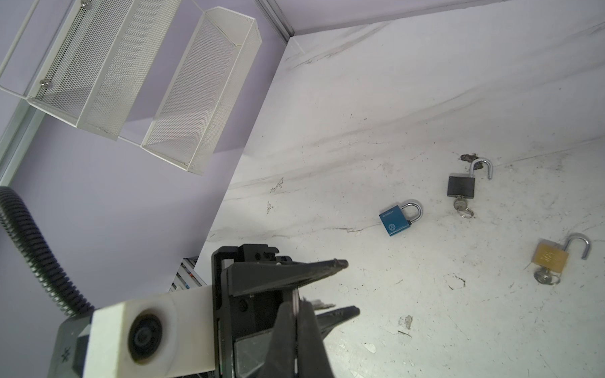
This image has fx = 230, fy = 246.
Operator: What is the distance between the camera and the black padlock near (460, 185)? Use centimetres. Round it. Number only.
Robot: 34
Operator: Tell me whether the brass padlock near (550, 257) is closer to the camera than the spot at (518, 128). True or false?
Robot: true
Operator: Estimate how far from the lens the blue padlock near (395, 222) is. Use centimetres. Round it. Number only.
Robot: 37
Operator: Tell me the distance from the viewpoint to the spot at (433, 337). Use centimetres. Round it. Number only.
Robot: 32
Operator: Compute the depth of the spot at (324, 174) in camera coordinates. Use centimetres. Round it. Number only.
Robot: 48
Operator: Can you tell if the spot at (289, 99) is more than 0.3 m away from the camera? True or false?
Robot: true
